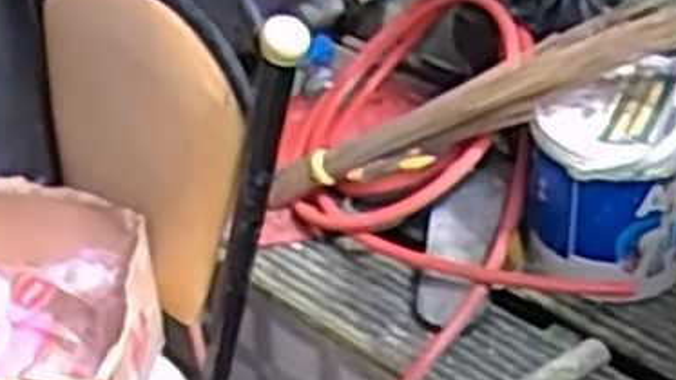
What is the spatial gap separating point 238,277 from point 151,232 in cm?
10.1

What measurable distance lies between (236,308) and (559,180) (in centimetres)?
35.3

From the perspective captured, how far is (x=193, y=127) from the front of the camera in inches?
47.78

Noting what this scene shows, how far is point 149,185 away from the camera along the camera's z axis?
4.156ft

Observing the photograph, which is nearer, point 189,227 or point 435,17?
point 189,227

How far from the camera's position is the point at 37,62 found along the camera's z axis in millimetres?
1384

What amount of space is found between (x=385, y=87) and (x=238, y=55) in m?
0.545

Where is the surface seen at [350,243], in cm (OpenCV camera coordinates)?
(1.4, 5.8, 139.9)

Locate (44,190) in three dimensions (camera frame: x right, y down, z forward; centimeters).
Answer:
(-29.1, 0.1, 126.9)

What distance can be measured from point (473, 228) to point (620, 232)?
0.159 metres

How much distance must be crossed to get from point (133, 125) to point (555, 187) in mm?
432

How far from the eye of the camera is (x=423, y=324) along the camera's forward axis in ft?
4.380

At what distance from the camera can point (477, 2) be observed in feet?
4.782

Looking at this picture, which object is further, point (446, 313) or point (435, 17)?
point (435, 17)

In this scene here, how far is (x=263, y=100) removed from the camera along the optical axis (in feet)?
3.813

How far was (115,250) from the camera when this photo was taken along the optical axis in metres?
1.266

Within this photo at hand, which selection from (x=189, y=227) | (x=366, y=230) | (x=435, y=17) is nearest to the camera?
(x=189, y=227)

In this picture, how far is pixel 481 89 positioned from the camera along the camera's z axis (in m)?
1.291

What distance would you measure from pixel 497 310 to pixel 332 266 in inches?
7.29

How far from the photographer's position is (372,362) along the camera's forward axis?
1.327 m

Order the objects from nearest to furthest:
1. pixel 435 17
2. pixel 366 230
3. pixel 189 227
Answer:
pixel 189 227, pixel 366 230, pixel 435 17

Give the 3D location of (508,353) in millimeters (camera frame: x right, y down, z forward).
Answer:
(175, 169, 1319)

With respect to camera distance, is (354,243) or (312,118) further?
(312,118)
